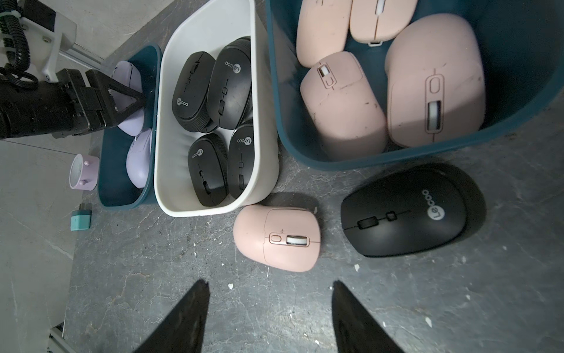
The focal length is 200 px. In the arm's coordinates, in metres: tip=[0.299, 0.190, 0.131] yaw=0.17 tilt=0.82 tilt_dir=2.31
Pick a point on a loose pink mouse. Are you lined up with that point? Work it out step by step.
Loose pink mouse: pixel (278, 237)
Where the gripper would land if lowered vertically: (333, 254)
Error right in the image ≈ -0.044 m
Error up in the image ≈ 0.016 m
Image right, in the arm's axes = (cos(yaw), sin(yaw)) = (cos(0.17), sin(0.17)) = (0.986, 0.169)
Image up, in the arm's axes = (-sin(yaw), cos(yaw)) = (-0.169, 0.986)
Move = error right × image right + error up × image up = -0.044 × (0.986, 0.169) + 0.016 × (-0.169, 0.986) = (-0.046, 0.008) m
Target = tip + move = (0.299, 0.190) + (-0.046, 0.008) = (0.253, 0.198) m
Distance to move = √((-0.046)² + 0.008²) = 0.047 m
Lined up (within 0.02 m)? 0.047 ≥ 0.02, so no
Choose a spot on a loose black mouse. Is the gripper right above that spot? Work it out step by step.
Loose black mouse: pixel (409, 213)
Where the gripper would land if lowered vertically: (333, 254)
Error right in the image ≈ 0.065 m
Error up in the image ≈ 0.036 m
Image right, in the arm's axes = (cos(yaw), sin(yaw)) = (cos(0.17), sin(0.17)) = (0.986, 0.169)
Image up, in the arm's axes = (-sin(yaw), cos(yaw)) = (-0.169, 0.986)
Move = error right × image right + error up × image up = 0.065 × (0.986, 0.169) + 0.036 × (-0.169, 0.986) = (0.058, 0.046) m
Target = tip + move = (0.299, 0.190) + (0.058, 0.046) = (0.357, 0.236) m
Distance to move = √(0.058² + 0.046²) = 0.074 m
Lined up (within 0.02 m)? 0.074 ≥ 0.02, so no
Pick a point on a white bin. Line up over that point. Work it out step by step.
White bin: pixel (164, 153)
Where the gripper would land if lowered vertically: (333, 254)
Error right in the image ≈ -0.200 m
Error up in the image ≈ 0.111 m
Image right, in the arm's axes = (cos(yaw), sin(yaw)) = (cos(0.17), sin(0.17)) = (0.986, 0.169)
Image up, in the arm's axes = (-sin(yaw), cos(yaw)) = (-0.169, 0.986)
Move = error right × image right + error up × image up = -0.200 × (0.986, 0.169) + 0.111 × (-0.169, 0.986) = (-0.216, 0.076) m
Target = tip + move = (0.299, 0.190) + (-0.216, 0.076) = (0.083, 0.266) m
Distance to move = √((-0.216)² + 0.076²) = 0.229 m
Lined up before the move (within 0.02 m)? 0.229 ≥ 0.02, so no
